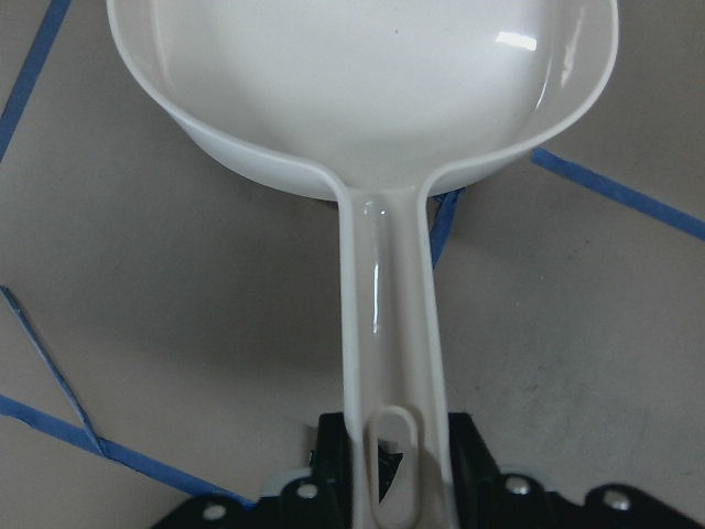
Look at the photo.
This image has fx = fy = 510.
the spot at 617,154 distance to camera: 28.7 centimetres.
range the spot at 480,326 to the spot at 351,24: 16.8 centimetres.
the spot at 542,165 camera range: 28.6 centimetres.
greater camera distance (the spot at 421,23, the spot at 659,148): The spot at 659,148.
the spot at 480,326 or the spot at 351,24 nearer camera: The spot at 351,24.
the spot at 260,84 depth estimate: 21.8 centimetres.
